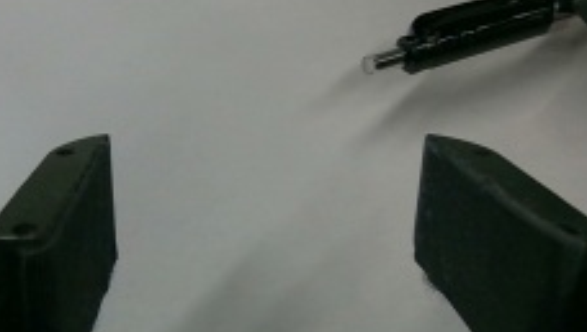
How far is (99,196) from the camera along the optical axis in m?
0.088

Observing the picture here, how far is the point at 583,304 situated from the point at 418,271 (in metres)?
0.071

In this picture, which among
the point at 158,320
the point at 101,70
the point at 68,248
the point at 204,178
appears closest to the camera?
the point at 68,248

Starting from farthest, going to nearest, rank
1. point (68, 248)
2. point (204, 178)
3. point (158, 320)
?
point (204, 178)
point (158, 320)
point (68, 248)

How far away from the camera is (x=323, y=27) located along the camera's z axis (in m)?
0.194

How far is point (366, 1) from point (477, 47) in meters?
0.052

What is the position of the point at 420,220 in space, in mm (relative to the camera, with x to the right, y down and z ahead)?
(22, 9, 104)

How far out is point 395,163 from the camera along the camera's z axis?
0.162 metres

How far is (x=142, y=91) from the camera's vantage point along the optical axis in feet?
0.569

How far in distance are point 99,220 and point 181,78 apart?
0.317 feet

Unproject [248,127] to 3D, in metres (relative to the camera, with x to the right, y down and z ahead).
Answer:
(-0.014, -0.012, 0.167)

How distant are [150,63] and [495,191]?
0.423ft

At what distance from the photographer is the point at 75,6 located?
0.642 ft

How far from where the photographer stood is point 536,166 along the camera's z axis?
164mm

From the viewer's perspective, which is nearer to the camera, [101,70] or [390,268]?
[390,268]

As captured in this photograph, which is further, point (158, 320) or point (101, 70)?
point (101, 70)

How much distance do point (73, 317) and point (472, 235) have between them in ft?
0.195

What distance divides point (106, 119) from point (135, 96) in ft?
0.040

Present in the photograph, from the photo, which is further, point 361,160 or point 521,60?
point 521,60

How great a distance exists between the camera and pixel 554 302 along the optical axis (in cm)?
7.4

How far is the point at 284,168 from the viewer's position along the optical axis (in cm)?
15.9

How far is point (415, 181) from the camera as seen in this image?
15.9 cm

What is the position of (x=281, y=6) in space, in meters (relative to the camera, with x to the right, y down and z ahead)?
(-0.005, -0.057, 0.199)
